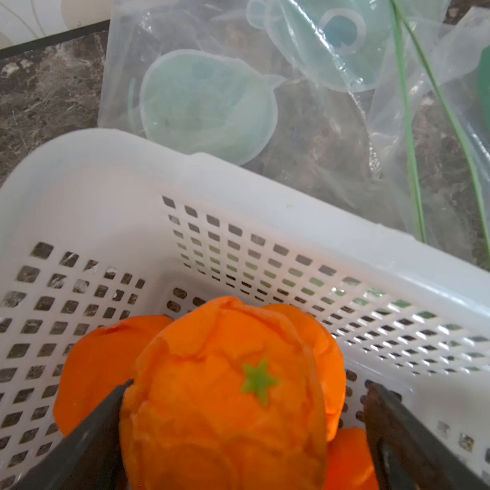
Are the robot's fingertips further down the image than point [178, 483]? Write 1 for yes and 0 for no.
0
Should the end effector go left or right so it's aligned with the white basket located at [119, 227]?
left
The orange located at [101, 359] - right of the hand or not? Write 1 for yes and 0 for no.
0
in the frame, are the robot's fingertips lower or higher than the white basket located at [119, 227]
lower
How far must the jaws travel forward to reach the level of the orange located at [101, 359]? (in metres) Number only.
0.028
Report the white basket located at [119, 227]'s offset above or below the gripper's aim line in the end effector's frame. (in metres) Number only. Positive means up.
0.036
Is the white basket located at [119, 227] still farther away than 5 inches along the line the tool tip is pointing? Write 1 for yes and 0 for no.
0
